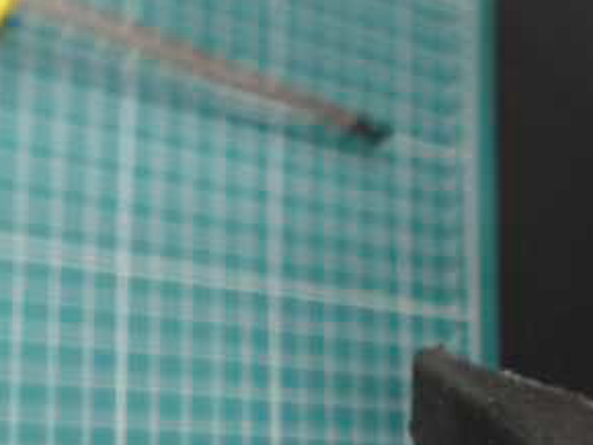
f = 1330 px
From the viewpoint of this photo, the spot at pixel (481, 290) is 41 centimetres away.
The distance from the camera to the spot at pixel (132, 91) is 34 centimetres.
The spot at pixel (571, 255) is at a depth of 44 centimetres.
